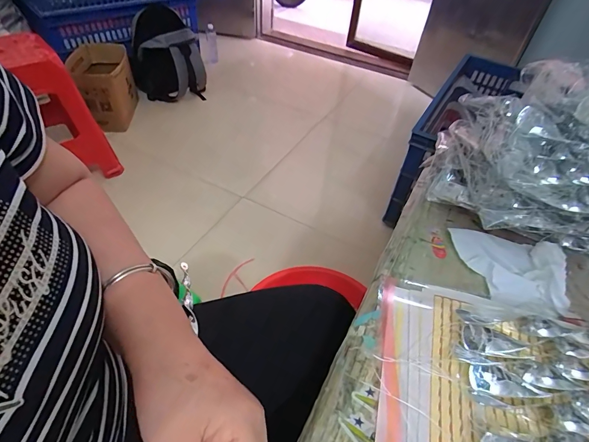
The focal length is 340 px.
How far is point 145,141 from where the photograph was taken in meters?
1.519

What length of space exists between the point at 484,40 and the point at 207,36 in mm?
1904

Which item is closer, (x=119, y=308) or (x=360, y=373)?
(x=119, y=308)

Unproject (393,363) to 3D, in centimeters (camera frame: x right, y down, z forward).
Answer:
(9.2, 13.4, 31.6)

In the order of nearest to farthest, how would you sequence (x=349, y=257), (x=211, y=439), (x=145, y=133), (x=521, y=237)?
(x=211, y=439) → (x=521, y=237) → (x=349, y=257) → (x=145, y=133)

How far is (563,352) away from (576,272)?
15.5cm

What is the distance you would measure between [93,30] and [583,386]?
2.238 m

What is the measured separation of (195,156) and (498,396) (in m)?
1.461

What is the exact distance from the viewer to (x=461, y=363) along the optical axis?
312 mm

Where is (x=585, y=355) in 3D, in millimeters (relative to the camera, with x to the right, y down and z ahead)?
(279, 129, 324)

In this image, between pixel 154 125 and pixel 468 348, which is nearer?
pixel 468 348

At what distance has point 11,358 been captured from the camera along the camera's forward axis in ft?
0.502

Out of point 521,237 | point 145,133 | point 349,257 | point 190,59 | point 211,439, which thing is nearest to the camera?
point 211,439

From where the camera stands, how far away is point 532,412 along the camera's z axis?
28.2cm

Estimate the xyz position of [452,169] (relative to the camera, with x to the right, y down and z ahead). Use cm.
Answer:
(22.4, -7.3, 47.8)

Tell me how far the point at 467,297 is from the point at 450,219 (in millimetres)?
139

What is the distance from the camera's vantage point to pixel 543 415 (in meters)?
0.280

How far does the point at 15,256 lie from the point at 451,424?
1.082 ft

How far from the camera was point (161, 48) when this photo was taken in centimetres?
169.6

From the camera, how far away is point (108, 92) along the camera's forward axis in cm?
157.6

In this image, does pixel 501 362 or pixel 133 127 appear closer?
pixel 501 362

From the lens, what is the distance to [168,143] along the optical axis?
1532 mm

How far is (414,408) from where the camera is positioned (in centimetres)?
28.6
